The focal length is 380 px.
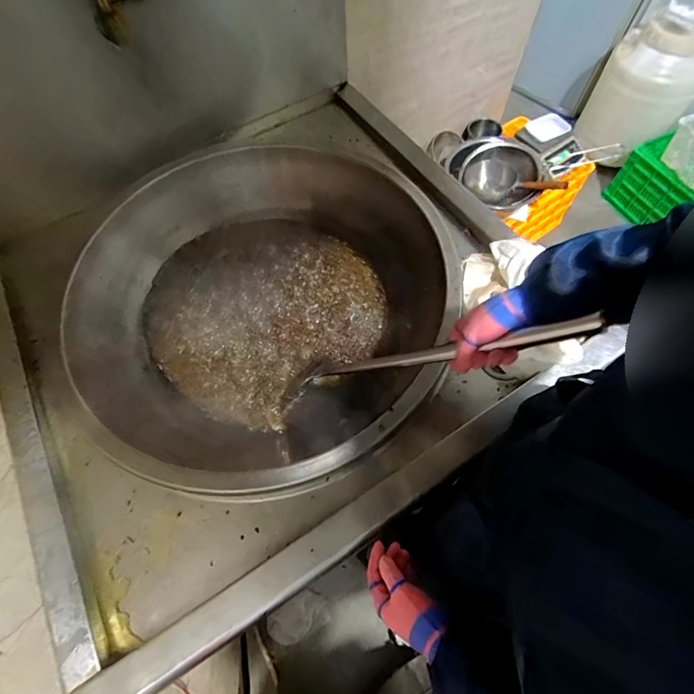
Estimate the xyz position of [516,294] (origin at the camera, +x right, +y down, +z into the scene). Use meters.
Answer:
(0.196, -0.061, 0.439)

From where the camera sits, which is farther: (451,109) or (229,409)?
(451,109)

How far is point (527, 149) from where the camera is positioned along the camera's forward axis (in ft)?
4.797

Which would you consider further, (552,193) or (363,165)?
(552,193)

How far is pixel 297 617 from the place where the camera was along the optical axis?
1.125m

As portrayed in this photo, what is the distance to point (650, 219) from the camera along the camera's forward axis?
5.646ft

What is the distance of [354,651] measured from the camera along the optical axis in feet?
3.647

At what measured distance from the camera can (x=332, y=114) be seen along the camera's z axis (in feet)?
3.287

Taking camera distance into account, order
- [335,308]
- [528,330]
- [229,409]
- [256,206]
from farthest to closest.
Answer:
[256,206]
[335,308]
[229,409]
[528,330]

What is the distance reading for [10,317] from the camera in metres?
0.741

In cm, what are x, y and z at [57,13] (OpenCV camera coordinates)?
(-61.7, -71.0, 80.9)

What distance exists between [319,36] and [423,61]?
1.446 ft

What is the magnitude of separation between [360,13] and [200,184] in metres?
0.734

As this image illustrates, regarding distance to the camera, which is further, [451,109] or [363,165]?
[451,109]

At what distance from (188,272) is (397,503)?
2.223 feet

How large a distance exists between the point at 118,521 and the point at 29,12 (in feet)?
3.406

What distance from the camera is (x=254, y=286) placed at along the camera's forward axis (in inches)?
34.88

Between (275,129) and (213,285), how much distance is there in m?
0.466

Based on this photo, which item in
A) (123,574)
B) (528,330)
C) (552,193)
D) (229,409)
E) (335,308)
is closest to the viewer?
(528,330)

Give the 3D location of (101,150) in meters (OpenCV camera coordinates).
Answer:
(-0.646, -0.517, 0.999)

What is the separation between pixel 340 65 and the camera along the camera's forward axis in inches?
42.94

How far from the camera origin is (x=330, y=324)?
0.850 meters

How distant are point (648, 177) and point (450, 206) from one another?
135.6 cm
